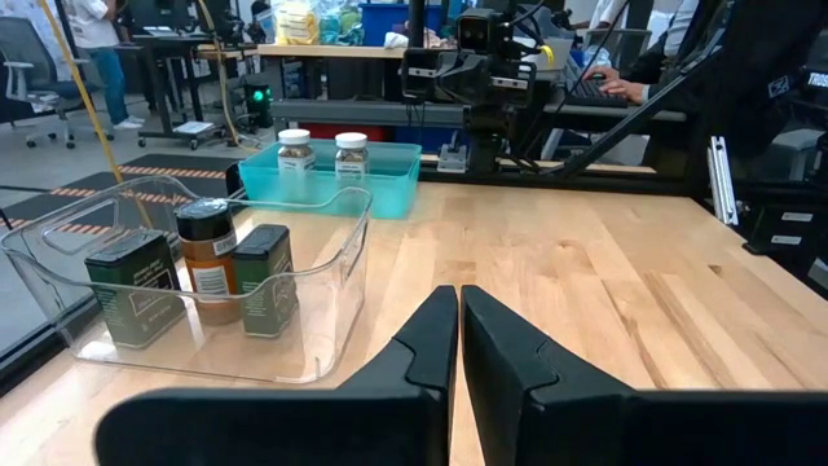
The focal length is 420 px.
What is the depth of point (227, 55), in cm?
403.2
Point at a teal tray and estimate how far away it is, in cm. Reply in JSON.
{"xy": [289, 188], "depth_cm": 61.2}
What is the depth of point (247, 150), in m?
3.977
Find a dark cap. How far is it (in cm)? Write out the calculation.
Position in the image: (202, 218)
Opposite edges: (178, 224), (230, 214)
Apparent size = √((230 - 178)² + (224 - 214)²) = 53 px
Physical size ≈ 4.2 cm
Distance from the camera = focal length · physical size / apparent size = 420 · 4.2 / 53 = 33.3 cm
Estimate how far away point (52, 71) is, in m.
3.956
